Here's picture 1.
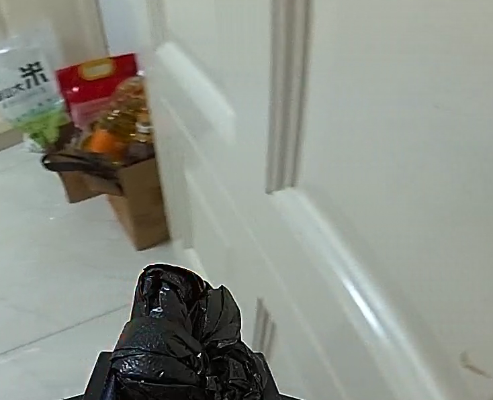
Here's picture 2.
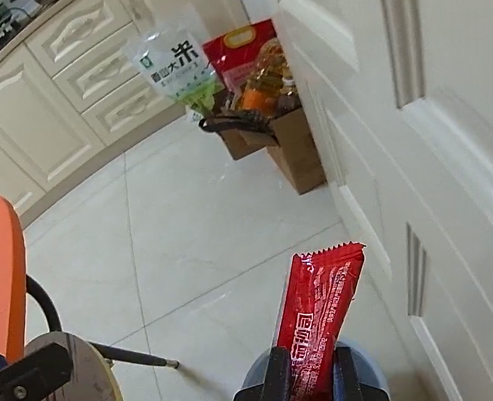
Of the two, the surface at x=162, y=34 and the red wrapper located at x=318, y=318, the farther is the surface at x=162, y=34.
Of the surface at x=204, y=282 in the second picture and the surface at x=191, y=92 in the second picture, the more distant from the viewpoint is the surface at x=191, y=92 in the second picture.
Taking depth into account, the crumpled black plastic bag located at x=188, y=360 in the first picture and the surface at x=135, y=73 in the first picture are 1.18 m apart.
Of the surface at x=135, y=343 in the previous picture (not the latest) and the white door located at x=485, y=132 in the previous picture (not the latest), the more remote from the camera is the white door located at x=485, y=132 in the previous picture (not the latest).
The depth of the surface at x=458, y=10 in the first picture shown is 0.12 m.
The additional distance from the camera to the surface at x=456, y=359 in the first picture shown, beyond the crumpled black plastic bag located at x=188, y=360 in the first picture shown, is 0.08 m.
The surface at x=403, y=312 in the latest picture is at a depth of 0.60 m.
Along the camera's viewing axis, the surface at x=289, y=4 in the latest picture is 0.42 m out.
